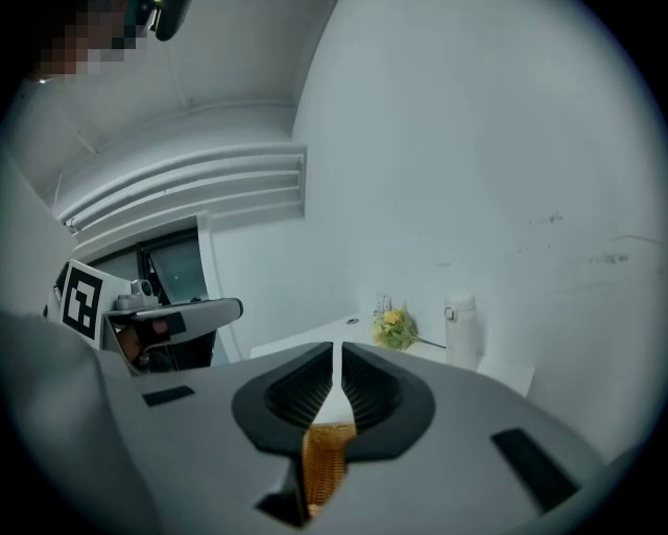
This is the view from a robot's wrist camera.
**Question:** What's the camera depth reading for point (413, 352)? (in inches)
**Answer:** 15.9

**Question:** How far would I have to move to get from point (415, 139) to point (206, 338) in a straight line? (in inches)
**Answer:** 23.2

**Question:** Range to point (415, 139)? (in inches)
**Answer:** 13.0

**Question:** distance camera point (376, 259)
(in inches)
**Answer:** 24.8

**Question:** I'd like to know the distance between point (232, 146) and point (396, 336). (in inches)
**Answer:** 56.5

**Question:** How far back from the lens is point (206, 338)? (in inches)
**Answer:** 5.6

